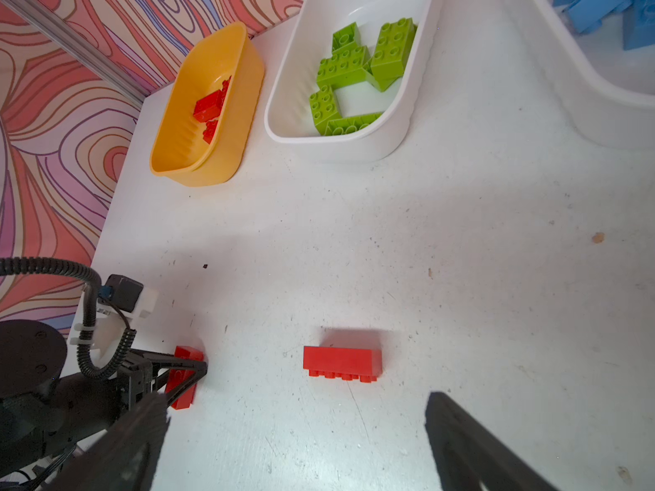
Looking from the bottom of the picture upward, is the lime green lego located at 396,37 seen earlier than the red lego located at 351,364? Answer: No
One statement says the yellow tub located at 198,163 is right of the image centre; another says it is left. Which should be accepted, the second or the first? Answer: The second
In the camera image, does the lime green lego located at 396,37 fail to be on the gripper's left? Answer: Yes
